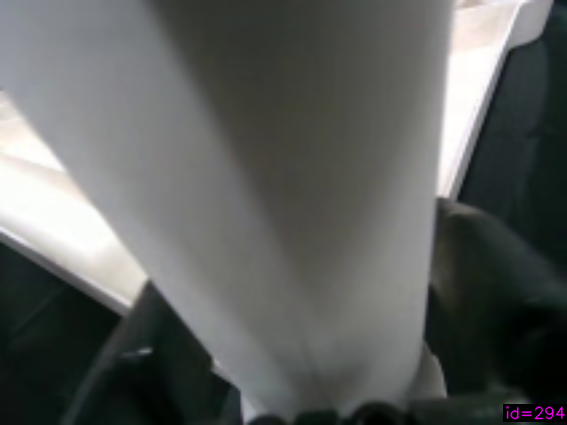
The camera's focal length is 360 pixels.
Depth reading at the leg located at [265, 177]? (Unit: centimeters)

4.9 cm

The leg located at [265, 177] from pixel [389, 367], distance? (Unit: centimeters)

4.4 cm

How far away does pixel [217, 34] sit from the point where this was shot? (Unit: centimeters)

4.0 cm

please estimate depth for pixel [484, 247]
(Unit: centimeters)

6.5 cm

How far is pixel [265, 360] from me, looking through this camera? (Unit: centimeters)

6.1 cm

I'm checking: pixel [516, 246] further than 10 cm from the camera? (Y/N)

N

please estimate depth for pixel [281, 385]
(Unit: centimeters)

6.4 cm

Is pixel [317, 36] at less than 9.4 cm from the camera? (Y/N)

Y

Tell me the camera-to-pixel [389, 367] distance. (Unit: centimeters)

6.6 cm

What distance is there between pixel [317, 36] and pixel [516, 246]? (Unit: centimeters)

5.1 cm

